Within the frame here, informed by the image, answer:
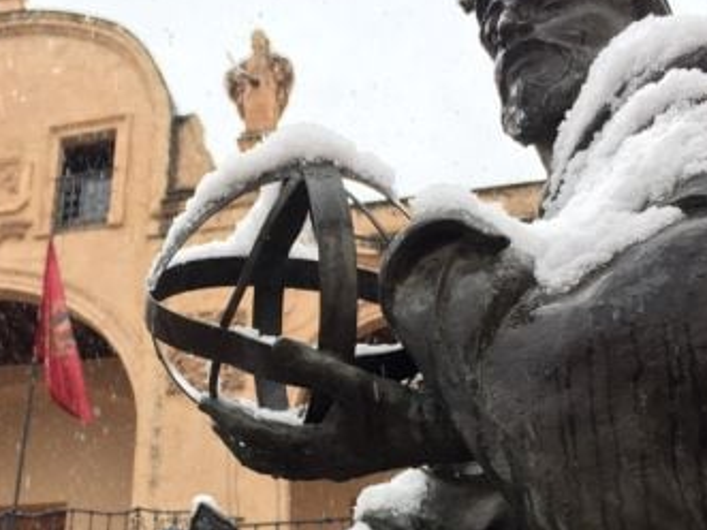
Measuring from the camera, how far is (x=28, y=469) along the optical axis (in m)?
15.9

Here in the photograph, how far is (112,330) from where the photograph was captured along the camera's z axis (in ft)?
48.4

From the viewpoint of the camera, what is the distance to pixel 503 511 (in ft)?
7.10

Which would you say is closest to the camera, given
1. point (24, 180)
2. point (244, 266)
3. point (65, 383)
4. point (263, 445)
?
point (263, 445)

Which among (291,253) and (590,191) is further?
(291,253)

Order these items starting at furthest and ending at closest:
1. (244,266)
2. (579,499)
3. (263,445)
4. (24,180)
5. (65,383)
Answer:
(24,180)
(65,383)
(244,266)
(263,445)
(579,499)

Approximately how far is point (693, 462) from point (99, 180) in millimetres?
15293

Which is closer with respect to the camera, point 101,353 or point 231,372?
point 231,372

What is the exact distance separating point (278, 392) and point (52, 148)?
47.8 ft

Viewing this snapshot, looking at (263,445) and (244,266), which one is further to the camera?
(244,266)

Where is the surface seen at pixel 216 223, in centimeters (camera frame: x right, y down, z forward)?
(-145, -44, 1461)

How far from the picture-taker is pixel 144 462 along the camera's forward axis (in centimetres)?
1380

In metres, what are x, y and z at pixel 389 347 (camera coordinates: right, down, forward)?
(0.05, 0.12, 2.02)

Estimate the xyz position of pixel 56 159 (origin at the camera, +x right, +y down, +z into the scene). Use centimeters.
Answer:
(-351, -125, 1621)

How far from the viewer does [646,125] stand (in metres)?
1.74

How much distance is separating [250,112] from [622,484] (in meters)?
14.7

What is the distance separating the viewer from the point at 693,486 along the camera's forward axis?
142 centimetres

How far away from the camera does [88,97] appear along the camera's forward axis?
16.7m

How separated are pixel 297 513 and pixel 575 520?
13.2 meters

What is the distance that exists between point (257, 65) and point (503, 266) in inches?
591

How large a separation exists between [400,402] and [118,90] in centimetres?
1540

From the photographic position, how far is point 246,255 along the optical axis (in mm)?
2269

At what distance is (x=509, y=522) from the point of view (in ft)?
7.09
